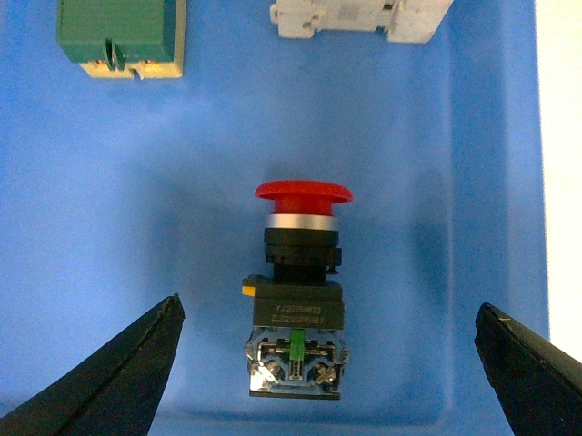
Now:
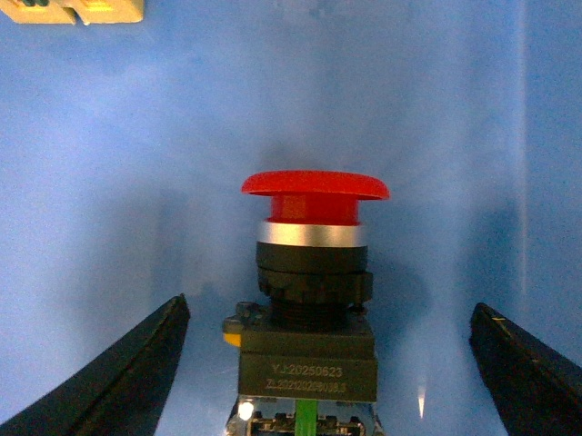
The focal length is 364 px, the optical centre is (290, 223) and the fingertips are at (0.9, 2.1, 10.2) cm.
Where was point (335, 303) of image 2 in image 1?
[317, 266]
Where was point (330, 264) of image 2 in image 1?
[313, 240]
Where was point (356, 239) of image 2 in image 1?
[331, 225]
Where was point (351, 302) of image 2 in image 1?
[327, 266]
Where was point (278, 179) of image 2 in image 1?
[280, 185]
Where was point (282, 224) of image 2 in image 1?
[282, 215]
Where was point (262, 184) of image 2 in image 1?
[269, 189]
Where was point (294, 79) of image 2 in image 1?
[289, 117]
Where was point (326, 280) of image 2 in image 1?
[311, 250]
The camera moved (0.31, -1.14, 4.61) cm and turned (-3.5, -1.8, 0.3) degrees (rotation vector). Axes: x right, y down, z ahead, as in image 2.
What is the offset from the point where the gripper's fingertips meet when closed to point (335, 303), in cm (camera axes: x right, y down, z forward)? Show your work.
Same point in image 1: (317, 266)
Lens distortion: small
With the camera's turn undone = (317, 266) rotated by (3.5, 1.8, -0.3) degrees = (329, 244)
Shift in y = 244 − 303 = -59 px
Pixels from centre = 244 − 223 = 21 px
Depth = (focal length × move down − pixels from centre × move ahead) ÷ shift = (364 × (-1.14) − 21 × 4.61) ÷ (-59) = (-414.96 − 96.81) ÷ (-59) = -511.77 ÷ (-59) = 8.7 cm
Right of the camera = (x − centre x) × depth ÷ focal length = (335 − 290) × 8.7 ÷ 364 = 1.1 cm
Down from the camera = (y − centre y) × depth ÷ focal length = (303 − 223) × 8.7 ÷ 364 = 1.9 cm
From the fingertips = (right, down, depth) − fingertips = (1.1, 1.9, 8.7) − (0.9, 2.1, 10.2) = (0.2, -0.2, -1.5) cm
Between the fingers? yes
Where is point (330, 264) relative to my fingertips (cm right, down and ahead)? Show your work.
Same point in image 1: (313, 240)
Lens distortion: small
With the camera's turn undone = (313, 240) rotated by (3.5, 1.8, -0.3) degrees = (325, 218)
Shift in y = 218 − 264 = -46 px
Pixels from centre = 218 − 223 = -5 px
Depth = (focal length × move down − pixels from centre × move ahead) ÷ shift = (364 × (-1.14) − (-5) × 4.61) ÷ (-46) = (-414.96 − (-23.05)) ÷ (-46) = -391.91 ÷ (-46) = 8.5 cm
Right of the camera = (x − centre x) × depth ÷ focal length = (330 − 290) × 8.5 ÷ 364 = 0.9 cm
Down from the camera = (y − centre y) × depth ÷ focal length = (264 − 223) × 8.5 ÷ 364 = 1.0 cm
From the fingertips = (right, down, depth) − fingertips = (0.9, 1.0, 8.5) − (0.9, 2.1, 10.2) = (0.0, -1.1, -1.7) cm
Between the fingers? no
